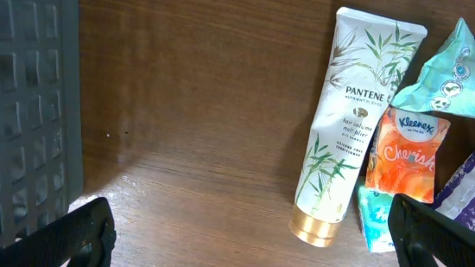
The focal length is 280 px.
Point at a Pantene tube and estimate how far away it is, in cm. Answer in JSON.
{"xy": [376, 41], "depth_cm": 23.5}
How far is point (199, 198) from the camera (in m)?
0.318
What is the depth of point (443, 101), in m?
0.223
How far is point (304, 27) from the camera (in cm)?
25.9
